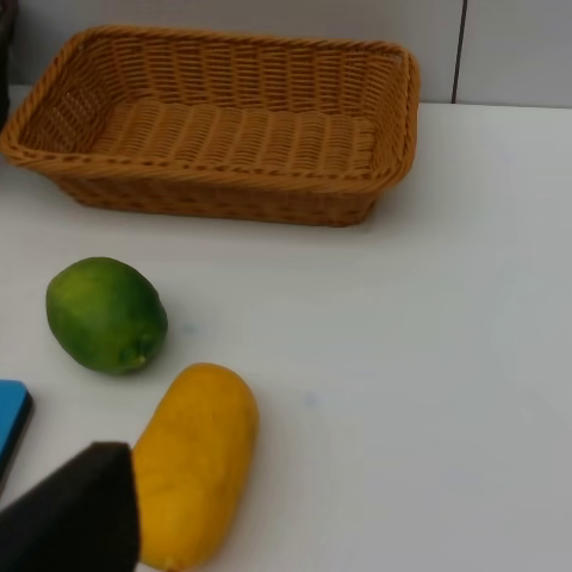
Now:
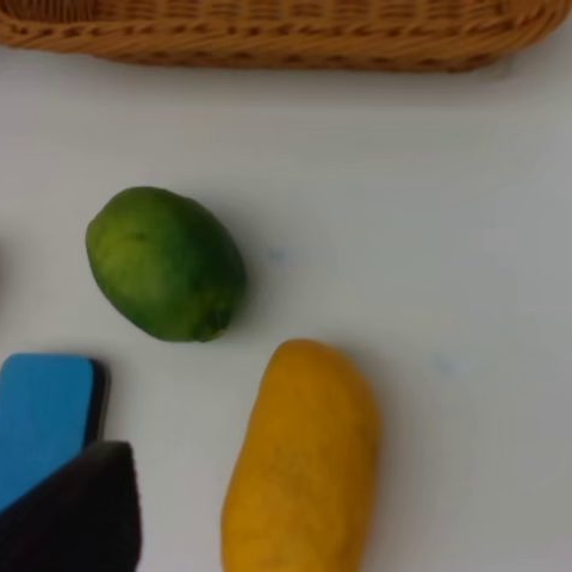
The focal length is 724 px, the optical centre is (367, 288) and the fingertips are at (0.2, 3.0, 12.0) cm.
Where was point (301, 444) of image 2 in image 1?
[198, 411]
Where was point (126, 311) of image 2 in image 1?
[68, 340]
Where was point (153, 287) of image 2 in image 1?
[99, 311]
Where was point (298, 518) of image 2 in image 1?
[188, 460]
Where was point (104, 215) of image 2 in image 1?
[68, 269]
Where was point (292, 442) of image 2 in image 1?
[191, 410]
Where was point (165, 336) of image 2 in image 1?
[95, 362]
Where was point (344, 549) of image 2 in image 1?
[222, 488]
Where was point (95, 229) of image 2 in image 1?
[59, 277]
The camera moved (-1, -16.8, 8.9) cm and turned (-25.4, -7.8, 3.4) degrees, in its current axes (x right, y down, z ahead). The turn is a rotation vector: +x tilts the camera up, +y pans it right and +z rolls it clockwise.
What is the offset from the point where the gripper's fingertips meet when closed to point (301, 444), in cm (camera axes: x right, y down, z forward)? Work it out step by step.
In image 1: (198, 411)
Lens distortion: small
Without the rotation = (198, 411) rotated by (25.4, 7.8, -3.4) degrees = (296, 91)
Shift in y = 91 − 444 = -353 px
Pixels from centre = 91 − 288 = -197 px
Depth = (focal length × move down − pixels from centre × move ahead) / shift = (724 × (-16.8) − (-197) × 8.9) / (-353) = (-12163.2 − (-1753.3)) / (-353) = -10409.9 / (-353) = 29.5 cm
Right of the camera = (x − centre x) × depth / focal length = (301 − 367) × 29.5 / 724 = -2.7 cm
Down from the camera = (y − centre y) × depth / focal length = (444 − 288) × 29.5 / 724 = 6.4 cm
Offset = (right, down, depth) − fingertips = (-2.7, 6.4, 29.5) − (0.2, 3.0, 12.0) = (-2.9, 3.4, 17.5) cm
Would closing now pinch that exact spot? no
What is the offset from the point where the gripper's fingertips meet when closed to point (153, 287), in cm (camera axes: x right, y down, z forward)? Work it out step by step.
In image 1: (99, 311)
Lens distortion: small
Without the rotation = (99, 311) rotated by (25.4, 7.8, -3.4) degrees = (182, -8)
Shift in y = -8 − 287 = -295 px
Pixels from centre = -8 − 288 = -296 px
Depth = (focal length × move down − pixels from centre × move ahead) / shift = (724 × (-16.8) − (-296) × 8.9) / (-295) = (-12163.2 − (-2634.4)) / (-295) = -9528.8 / (-295) = 32.3 cm
Right of the camera = (x − centre x) × depth / focal length = (153 − 367) × 32.3 / 724 = -9.5 cm
Down from the camera = (y − centre y) × depth / focal length = (287 − 288) × 32.3 / 724 = 0.0 cm
Offset = (right, down, depth) − fingertips = (-9.5, 0.0, 32.3) − (0.2, 3.0, 12.0) = (-9.7, -3.0, 20.3) cm
Would closing now pinch that exact spot? no
